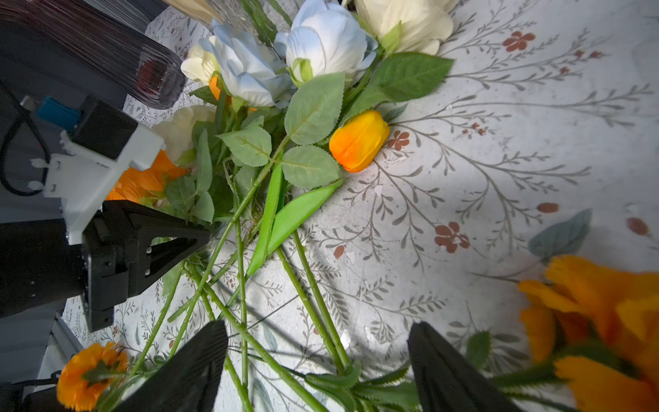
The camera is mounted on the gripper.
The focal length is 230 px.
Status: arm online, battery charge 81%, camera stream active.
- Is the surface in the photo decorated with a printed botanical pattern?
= Yes, it is.
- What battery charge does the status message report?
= 81%
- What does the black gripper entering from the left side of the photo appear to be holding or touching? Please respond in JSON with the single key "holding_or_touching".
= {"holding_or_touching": "bouquet of flowers"}
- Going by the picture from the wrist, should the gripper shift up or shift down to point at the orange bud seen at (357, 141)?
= up
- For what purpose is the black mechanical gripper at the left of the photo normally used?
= Grasping and moving objects
